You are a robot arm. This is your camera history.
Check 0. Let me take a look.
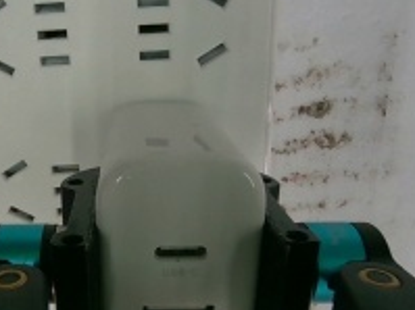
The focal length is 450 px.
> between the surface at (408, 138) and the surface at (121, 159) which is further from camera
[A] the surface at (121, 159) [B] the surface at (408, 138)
[B] the surface at (408, 138)
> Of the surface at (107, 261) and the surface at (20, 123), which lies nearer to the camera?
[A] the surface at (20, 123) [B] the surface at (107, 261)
[B] the surface at (107, 261)
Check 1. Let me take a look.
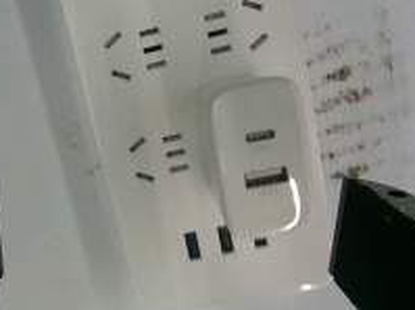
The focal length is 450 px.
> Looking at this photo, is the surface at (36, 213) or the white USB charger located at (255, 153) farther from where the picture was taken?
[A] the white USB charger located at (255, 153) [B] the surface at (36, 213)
[B] the surface at (36, 213)
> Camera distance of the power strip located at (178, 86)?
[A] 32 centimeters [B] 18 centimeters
[B] 18 centimeters
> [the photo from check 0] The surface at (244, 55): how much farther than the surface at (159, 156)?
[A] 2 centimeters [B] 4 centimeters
[B] 4 centimeters
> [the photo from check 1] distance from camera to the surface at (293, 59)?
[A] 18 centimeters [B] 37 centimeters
[A] 18 centimeters
